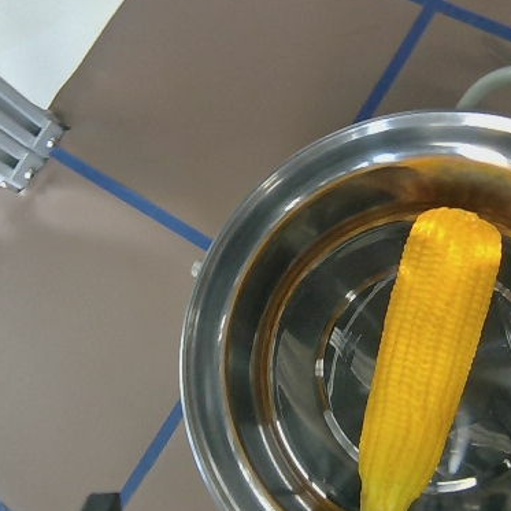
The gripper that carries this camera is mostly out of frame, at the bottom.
Q: For alignment with the corn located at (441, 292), how should the TCP move sideways and vertically in the tool frame? Reply in plain English.
A: Needs 8.1 cm to the right and 3.2 cm up to point at the corn.
Q: how far ahead along the gripper direction is the corn
Tell me briefly.
A: Roughly 17.0 cm ahead of the tips.
